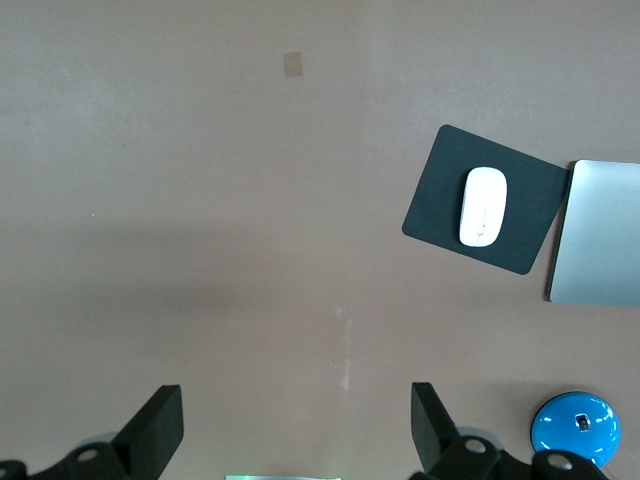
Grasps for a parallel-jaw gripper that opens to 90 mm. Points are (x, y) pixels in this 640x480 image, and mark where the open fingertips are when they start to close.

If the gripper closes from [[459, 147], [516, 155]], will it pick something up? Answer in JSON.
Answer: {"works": false, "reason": "misses"}

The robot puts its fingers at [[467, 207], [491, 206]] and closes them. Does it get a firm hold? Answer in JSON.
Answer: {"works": false, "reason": "too_narrow"}

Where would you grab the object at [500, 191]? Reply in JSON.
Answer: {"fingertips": [[452, 206], [506, 207]]}

